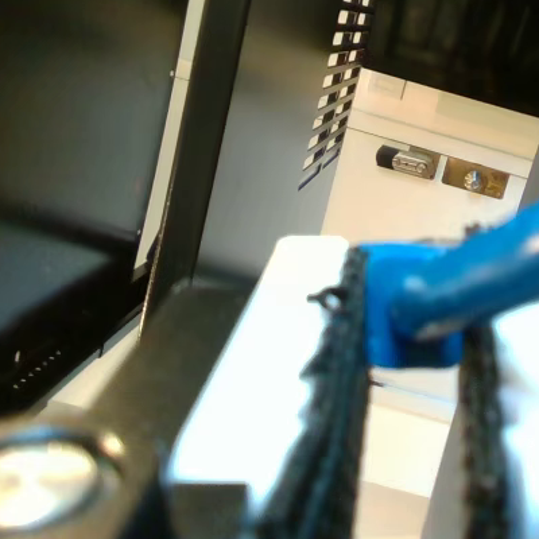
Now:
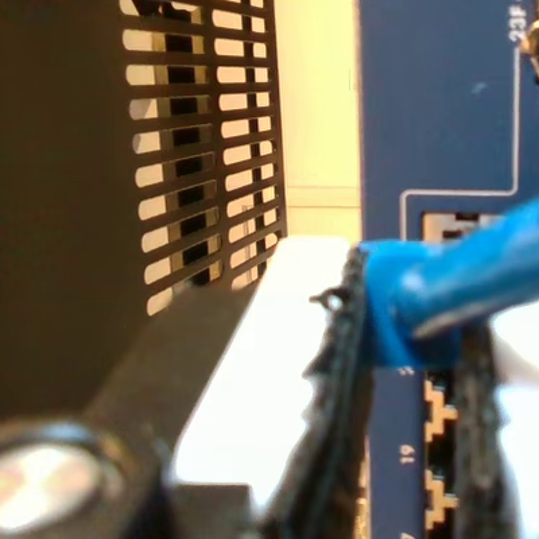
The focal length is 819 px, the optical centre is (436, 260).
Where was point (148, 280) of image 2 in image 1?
[312, 128]
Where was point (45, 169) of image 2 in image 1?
[312, 46]
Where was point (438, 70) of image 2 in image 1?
out of view
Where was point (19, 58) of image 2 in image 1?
out of view
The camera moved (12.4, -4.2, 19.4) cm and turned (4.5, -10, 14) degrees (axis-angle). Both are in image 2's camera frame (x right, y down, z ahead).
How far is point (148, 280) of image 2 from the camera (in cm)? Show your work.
Same point in image 1: (312, 128)
Lens distortion: small
With the camera's turn undone = (312, 128) rotated by (-4.5, 10, -14) degrees = (435, 210)
Shift in x = 435 - 148 = 287 px
Pixels from centre = 435 - 436 = -1 px
Depth = (focal length * move right - pixels from centre * move ahead) / shift = (819 * 12.4 - (-1) * 19.4) / 287 = (10155.6 - (-19.4)) / 287 = 10175 / 287 = 35.5 cm
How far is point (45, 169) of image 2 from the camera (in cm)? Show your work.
Same point in image 1: (312, 46)
Lens distortion: small
With the camera's turn undone = (312, 46) rotated by (-4.5, 10, -14) degrees = (417, 134)
Shift in x = 417 - 45 = 372 px
Pixels from centre = 417 - 436 = -19 px
Depth = (focal length * move right - pixels from centre * move ahead) / shift = (819 * 12.4 - (-19) * 19.4) / 372 = (10155.6 - (-368.6)) / 372 = 10524.2 / 372 = 28.3 cm
